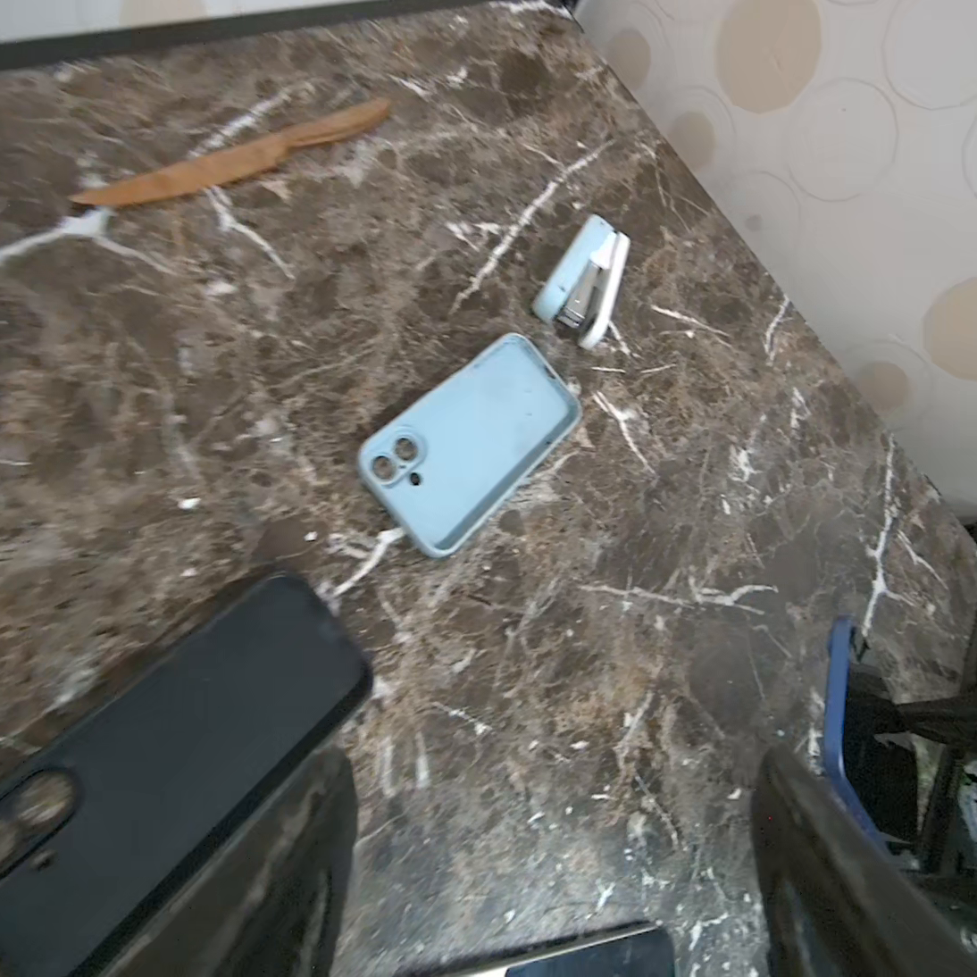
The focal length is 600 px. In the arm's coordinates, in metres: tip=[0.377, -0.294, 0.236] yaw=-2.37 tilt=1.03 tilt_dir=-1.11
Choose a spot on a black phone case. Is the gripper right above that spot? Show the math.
Black phone case: pixel (176, 759)
Spot straight below the gripper: (317, 786)
Gap right in the image ≈ -0.057 m
Gap up in the image ≈ 0.010 m
Image right, in the arm's axes = (cos(yaw), sin(yaw)) = (cos(-2.37), sin(-2.37)) = (-0.717, -0.697)
Image up, in the arm's axes = (-sin(yaw), cos(yaw)) = (0.697, -0.717)
Move = gap right × image right + gap up × image up = -0.057 × (-0.717, -0.697) + 0.010 × (0.697, -0.717) = (0.048, 0.033) m
Goal = tip + move = (0.377, -0.294) + (0.048, 0.033) = (0.425, -0.261) m
Length of the move = √(0.048² + 0.033²) = 0.058 m
Lined up (within 0.02 m)? 0.058 ≥ 0.02, so no
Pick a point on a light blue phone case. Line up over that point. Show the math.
Light blue phone case: pixel (467, 443)
Spot straight below the gripper: (317, 786)
Gap right in the image ≈ 0.058 m
Gap up in the image ≈ 0.173 m
Image right, in the arm's axes = (cos(yaw), sin(yaw)) = (cos(-2.37), sin(-2.37)) = (-0.717, -0.697)
Image up, in the arm's axes = (-sin(yaw), cos(yaw)) = (0.697, -0.717)
Move = gap right × image right + gap up × image up = 0.058 × (-0.717, -0.697) + 0.173 × (0.697, -0.717) = (0.079, -0.164) m
Goal = tip + move = (0.377, -0.294) + (0.079, -0.164) = (0.456, -0.458) m
Length of the move = √(0.079² + (-0.164)²) = 0.182 m
Lined up to begin with (within 0.02 m)? 0.182 ≥ 0.02, so no
